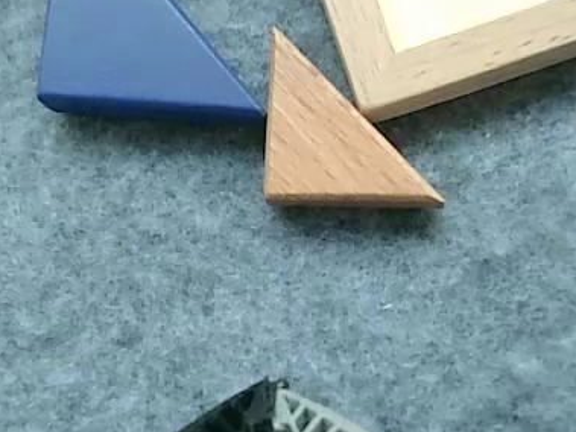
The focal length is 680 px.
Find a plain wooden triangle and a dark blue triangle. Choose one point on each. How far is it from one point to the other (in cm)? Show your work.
Plain wooden triangle: pixel (325, 145), depth ~ 13.0 cm
Dark blue triangle: pixel (128, 35), depth ~ 13.7 cm
Offset across the image ~ 4.6 cm
Depth offset = 13.7 - 13.0 = 0.7 cm
Total distance = sqrt(offset across the image**2 + depth offset**2) = sqrt(4.6**2 + 0.7**2) = 4.7 cm
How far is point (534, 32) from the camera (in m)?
0.127
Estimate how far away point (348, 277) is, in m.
0.136
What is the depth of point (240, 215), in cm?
14.1
